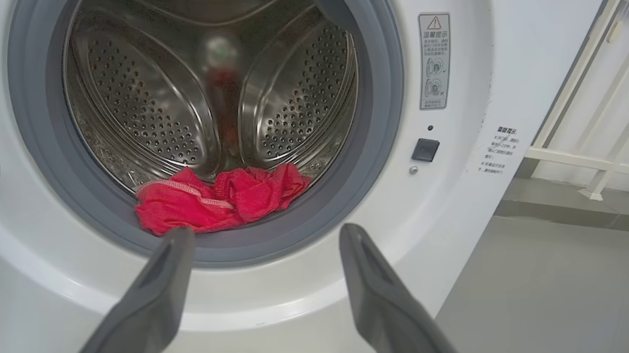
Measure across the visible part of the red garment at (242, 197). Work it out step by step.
Physical size: about 18.1 cm
Edges: (139, 203), (300, 194)
Size in pixels = sqrt((300 - 139)^2 + (203 - 194)^2) = 161 px
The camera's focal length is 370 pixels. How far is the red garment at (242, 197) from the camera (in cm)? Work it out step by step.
Depth = focal length * physical size / size in pixels = 370 * 18.1 / 161 = 41.6 cm
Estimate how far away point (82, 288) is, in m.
0.382
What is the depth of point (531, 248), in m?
1.078
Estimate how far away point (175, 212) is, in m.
0.404
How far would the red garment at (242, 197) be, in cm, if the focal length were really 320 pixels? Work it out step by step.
Depth = focal length * physical size / size in pixels = 320 * 18.1 / 161 = 36.0 cm
